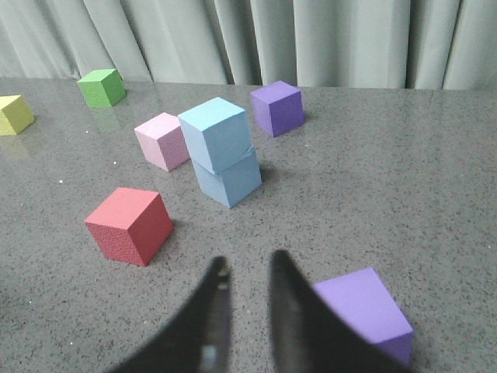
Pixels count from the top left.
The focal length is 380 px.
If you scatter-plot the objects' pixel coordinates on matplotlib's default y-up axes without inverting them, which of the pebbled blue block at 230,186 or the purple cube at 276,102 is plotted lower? the purple cube
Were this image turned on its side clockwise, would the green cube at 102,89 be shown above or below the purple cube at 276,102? above
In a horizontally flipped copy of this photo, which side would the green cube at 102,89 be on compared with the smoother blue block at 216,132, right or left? right
